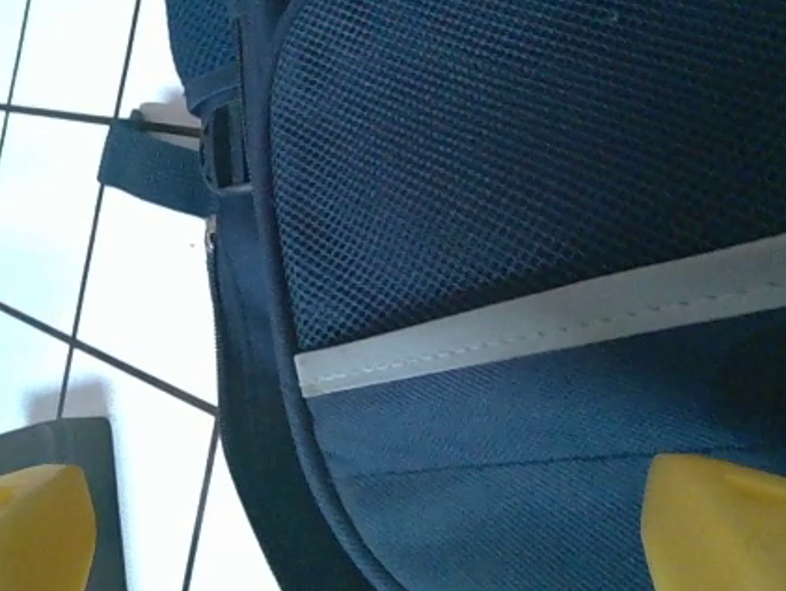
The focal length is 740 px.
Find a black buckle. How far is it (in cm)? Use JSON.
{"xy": [222, 140], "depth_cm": 23.0}
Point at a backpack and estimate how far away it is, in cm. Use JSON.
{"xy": [479, 276], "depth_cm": 13.3}
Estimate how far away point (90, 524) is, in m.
0.094
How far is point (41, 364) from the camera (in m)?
0.342
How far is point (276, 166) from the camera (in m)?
0.174
